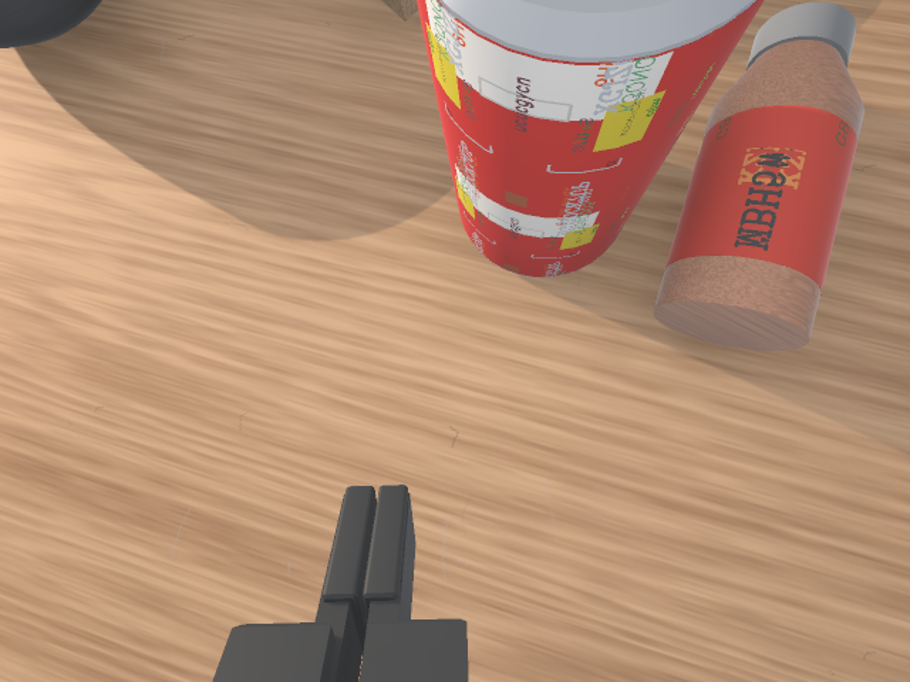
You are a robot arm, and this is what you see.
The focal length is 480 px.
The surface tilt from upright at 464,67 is 0°.
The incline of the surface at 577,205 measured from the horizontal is 90°.
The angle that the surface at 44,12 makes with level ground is 68°.
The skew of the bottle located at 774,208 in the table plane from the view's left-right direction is 71°.
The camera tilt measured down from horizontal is 79°.
